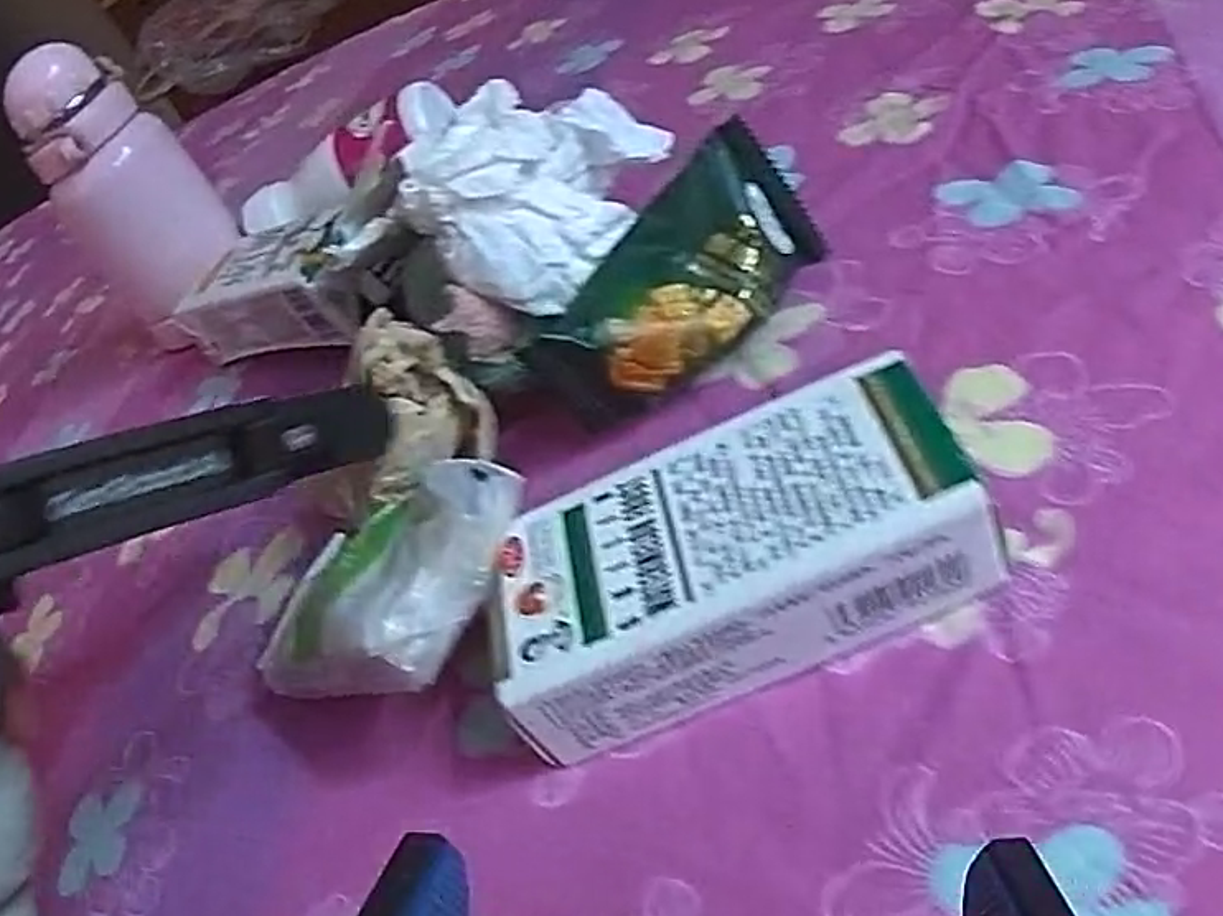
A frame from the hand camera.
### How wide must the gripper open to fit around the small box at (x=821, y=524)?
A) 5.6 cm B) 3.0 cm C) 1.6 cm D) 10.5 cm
A

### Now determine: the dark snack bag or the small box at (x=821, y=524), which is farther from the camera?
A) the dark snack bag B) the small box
A

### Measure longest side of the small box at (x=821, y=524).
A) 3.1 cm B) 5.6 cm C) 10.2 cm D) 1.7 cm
C

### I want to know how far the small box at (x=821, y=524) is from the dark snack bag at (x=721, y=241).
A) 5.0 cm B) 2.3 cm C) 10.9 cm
C

